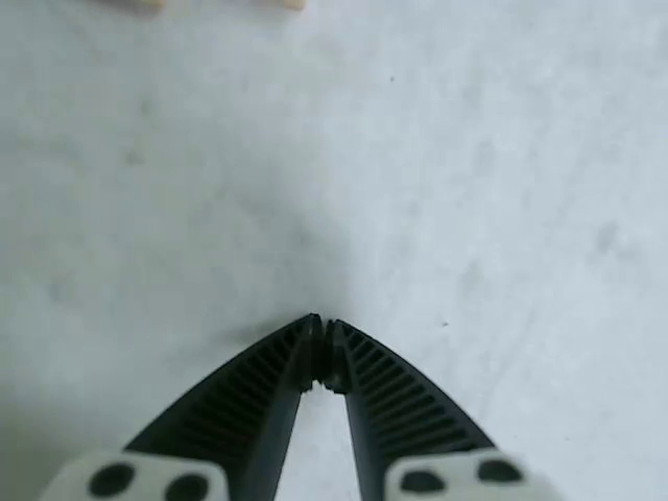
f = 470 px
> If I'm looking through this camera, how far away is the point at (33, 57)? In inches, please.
about 4.4 in
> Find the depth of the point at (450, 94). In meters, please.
about 0.125 m
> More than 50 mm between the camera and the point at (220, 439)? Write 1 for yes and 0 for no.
1
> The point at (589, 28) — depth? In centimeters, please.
about 12.4 cm
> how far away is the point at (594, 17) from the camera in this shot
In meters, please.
about 0.123 m
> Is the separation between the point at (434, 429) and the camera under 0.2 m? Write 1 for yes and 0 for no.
1
